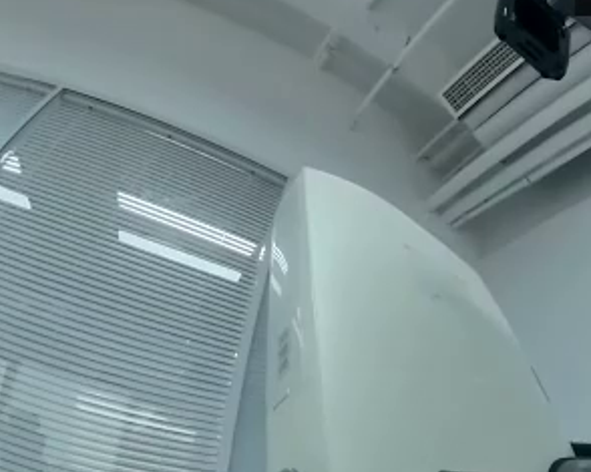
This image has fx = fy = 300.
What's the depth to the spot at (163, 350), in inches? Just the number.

34.4

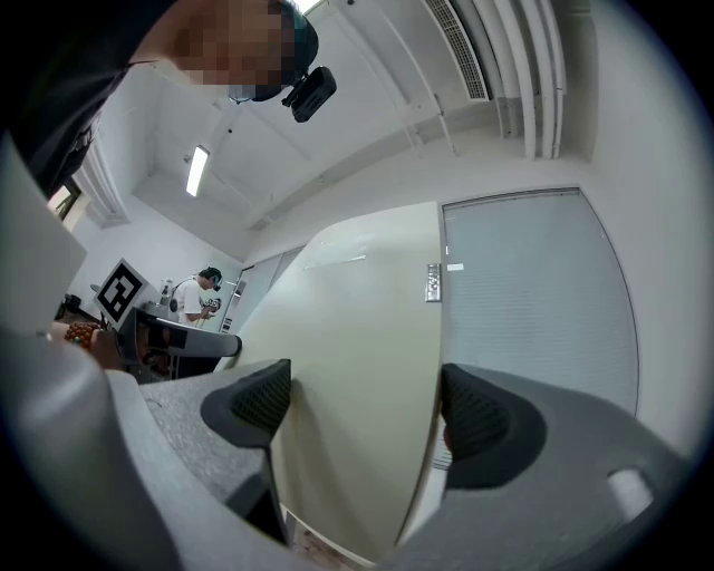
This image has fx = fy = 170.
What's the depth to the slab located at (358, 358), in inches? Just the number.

3.4

